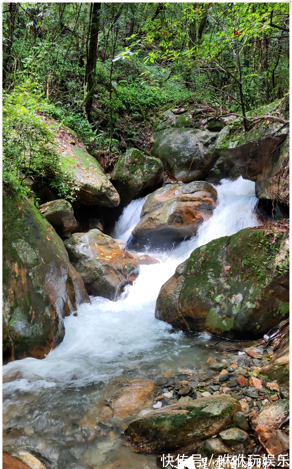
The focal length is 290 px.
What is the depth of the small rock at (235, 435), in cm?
198.2
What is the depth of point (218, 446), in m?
1.953
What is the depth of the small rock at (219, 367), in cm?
316.6
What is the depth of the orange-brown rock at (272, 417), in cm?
202.9
